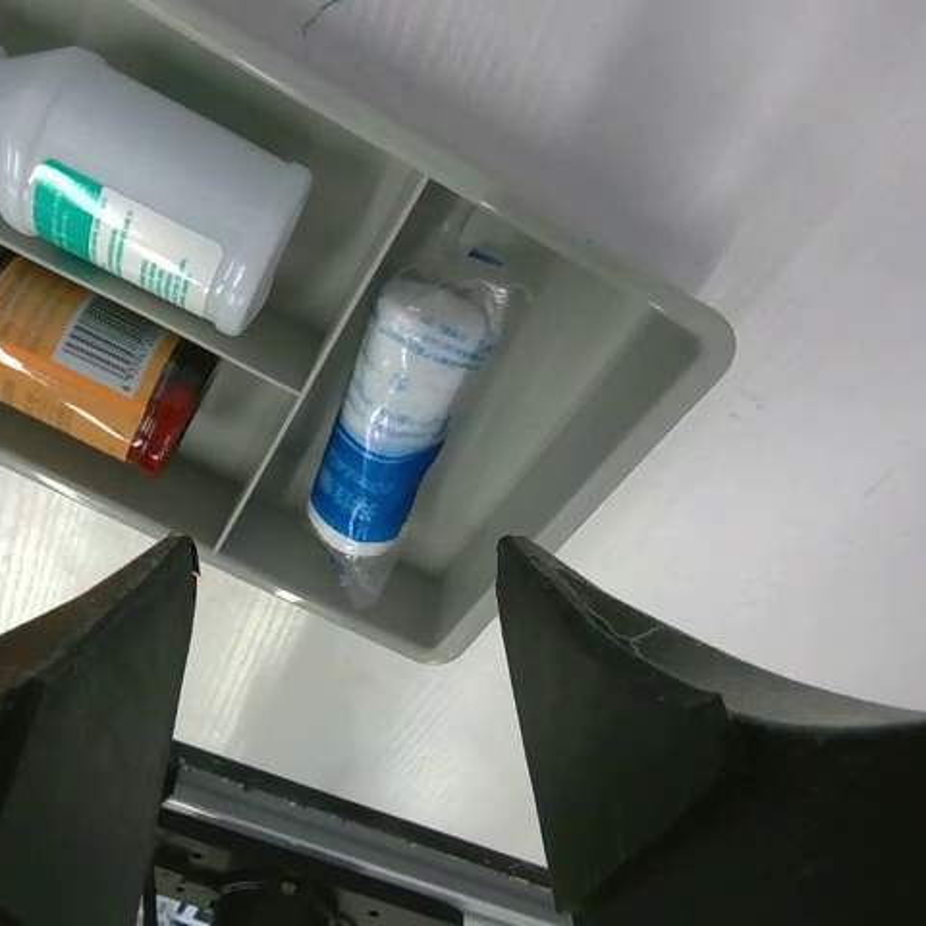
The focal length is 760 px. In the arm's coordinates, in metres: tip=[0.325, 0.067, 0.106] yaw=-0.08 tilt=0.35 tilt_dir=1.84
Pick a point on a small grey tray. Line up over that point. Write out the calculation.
Small grey tray: pixel (614, 352)
Spot straight below the gripper: (375, 403)
Gap right in the picture ≈ 0.068 m
Gap up in the picture ≈ 0.004 m
Picture right, in the arm's axes = (cos(yaw), sin(yaw)) = (cos(-0.08), sin(-0.08)) = (0.997, -0.080)
Picture up, in the arm's axes = (-sin(yaw), cos(yaw)) = (0.080, 0.997)
Move = gap right × picture right + gap up × picture up = 0.068 × (0.997, -0.080) + 0.004 × (0.080, 0.997) = (0.068, -0.001) m
New position = tip + move = (0.325, 0.067) + (0.068, -0.001) = (0.393, 0.066) m
Length of the move = √(0.068² + (-0.001)²) = 0.068 m
Lined up to begin with (within 0.02 m)? 0.068 ≥ 0.02, so no
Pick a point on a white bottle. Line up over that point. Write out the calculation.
White bottle: pixel (95, 164)
Spot straight below the gripper: (375, 403)
Gap right in the picture ≈ -0.062 m
Gap up in the picture ≈ 0.062 m
Picture right, in the arm's axes = (cos(yaw), sin(yaw)) = (cos(-0.08), sin(-0.08)) = (0.997, -0.080)
Picture up, in the arm's axes = (-sin(yaw), cos(yaw)) = (0.080, 0.997)
Move = gap right × picture right + gap up × picture up = -0.062 × (0.997, -0.080) + 0.062 × (0.080, 0.997) = (-0.057, 0.067) m
New position = tip + move = (0.325, 0.067) + (-0.057, 0.067) = (0.268, 0.134) m
Length of the move = √((-0.057)² + 0.067²) = 0.088 m
Lined up to begin with (within 0.02 m)? 0.088 ≥ 0.02, so no
